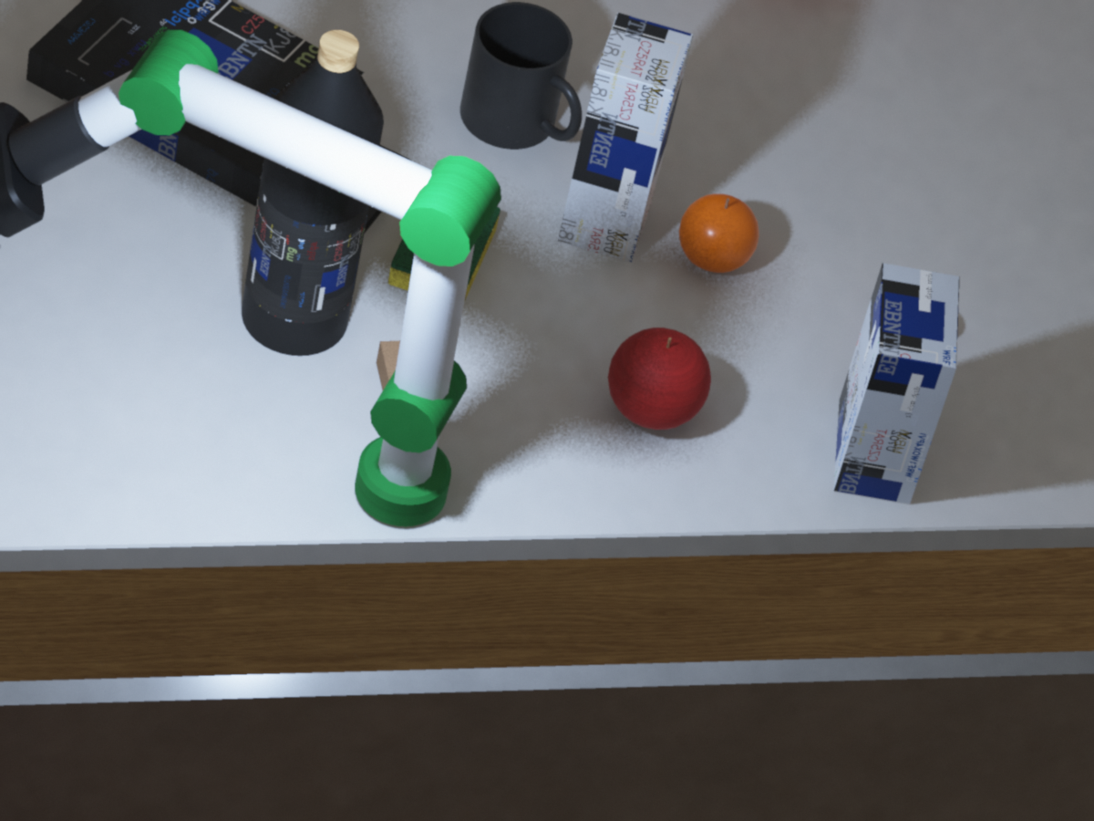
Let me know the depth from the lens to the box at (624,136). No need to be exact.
Approximately 3.5 metres

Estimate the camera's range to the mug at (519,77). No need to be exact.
Approximately 3.6 metres

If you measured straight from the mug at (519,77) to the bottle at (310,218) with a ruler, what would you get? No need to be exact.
Approximately 0.3 metres

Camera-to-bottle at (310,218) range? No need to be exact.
Approximately 3.3 metres

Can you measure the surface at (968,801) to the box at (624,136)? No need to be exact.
Approximately 0.7 metres

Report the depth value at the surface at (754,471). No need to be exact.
Approximately 3.4 metres

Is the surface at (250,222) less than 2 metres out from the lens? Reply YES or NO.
NO

